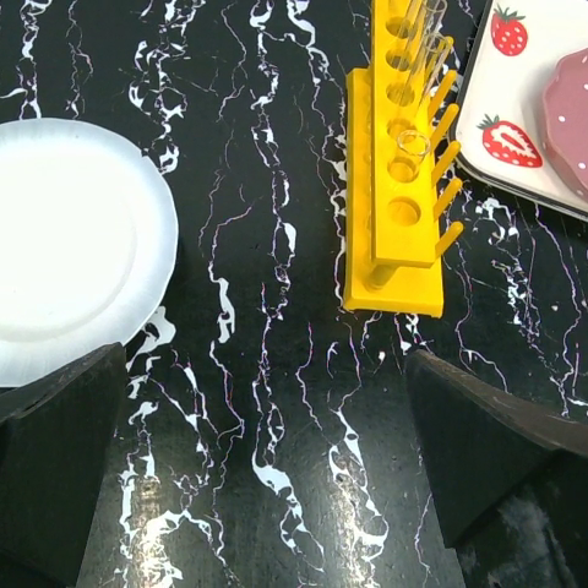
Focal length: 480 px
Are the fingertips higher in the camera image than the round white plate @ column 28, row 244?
no

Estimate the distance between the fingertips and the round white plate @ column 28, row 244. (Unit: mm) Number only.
292

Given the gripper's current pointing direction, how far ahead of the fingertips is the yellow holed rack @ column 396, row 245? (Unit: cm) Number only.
14

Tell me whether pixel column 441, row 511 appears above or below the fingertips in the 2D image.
below

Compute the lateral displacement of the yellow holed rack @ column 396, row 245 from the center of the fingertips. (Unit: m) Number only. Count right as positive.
0.08

